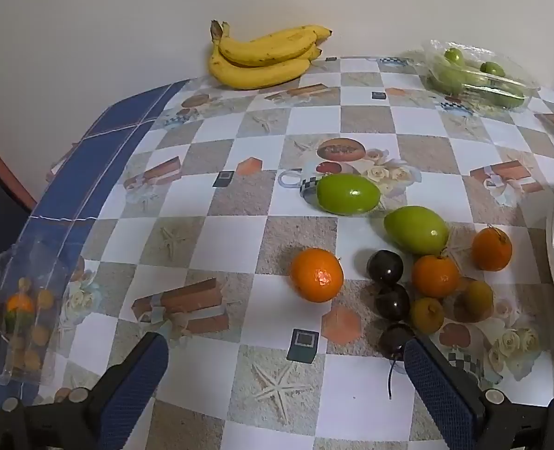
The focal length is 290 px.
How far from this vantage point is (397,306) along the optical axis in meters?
0.180

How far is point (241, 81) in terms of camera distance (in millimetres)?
429

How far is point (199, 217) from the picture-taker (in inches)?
11.62

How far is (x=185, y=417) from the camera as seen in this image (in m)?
0.178

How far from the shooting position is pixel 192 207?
30.5 centimetres

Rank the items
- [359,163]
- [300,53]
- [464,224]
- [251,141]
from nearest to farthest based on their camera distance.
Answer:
1. [464,224]
2. [359,163]
3. [251,141]
4. [300,53]

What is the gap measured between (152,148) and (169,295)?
25.8 centimetres

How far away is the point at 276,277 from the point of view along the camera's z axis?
235mm

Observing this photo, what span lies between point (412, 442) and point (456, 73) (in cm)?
44.4

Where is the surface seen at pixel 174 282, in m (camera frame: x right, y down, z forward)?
(-0.097, 0.053, 0.253)

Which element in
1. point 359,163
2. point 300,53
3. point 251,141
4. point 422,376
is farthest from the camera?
point 300,53

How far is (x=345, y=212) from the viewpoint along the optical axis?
0.243m

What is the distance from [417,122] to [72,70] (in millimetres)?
799

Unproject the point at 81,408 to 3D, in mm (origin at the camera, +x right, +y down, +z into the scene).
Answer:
(-54, 48, 52)

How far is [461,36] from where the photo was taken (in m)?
0.361

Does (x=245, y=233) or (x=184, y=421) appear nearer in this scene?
(x=184, y=421)

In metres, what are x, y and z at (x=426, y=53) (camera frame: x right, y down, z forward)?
(0.233, -0.282, 0.350)

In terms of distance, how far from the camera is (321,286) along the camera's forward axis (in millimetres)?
191

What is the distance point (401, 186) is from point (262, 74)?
29.8cm

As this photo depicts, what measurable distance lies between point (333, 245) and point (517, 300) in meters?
0.175

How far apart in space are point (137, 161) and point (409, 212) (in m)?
0.376

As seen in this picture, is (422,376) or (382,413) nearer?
(422,376)

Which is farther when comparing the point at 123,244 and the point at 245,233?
the point at 123,244
